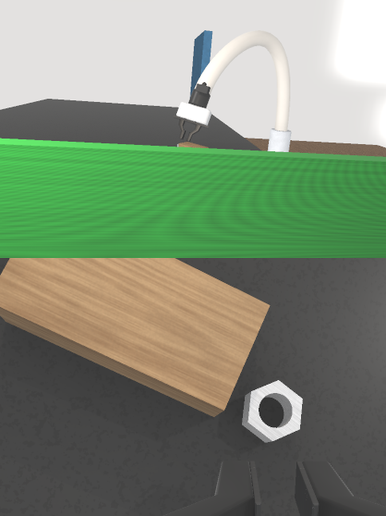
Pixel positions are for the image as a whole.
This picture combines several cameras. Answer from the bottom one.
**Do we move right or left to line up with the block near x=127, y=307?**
left

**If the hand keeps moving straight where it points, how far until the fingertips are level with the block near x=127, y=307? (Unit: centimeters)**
1.2

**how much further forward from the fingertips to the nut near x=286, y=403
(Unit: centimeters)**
2.5

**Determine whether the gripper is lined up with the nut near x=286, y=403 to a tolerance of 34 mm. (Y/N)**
Y

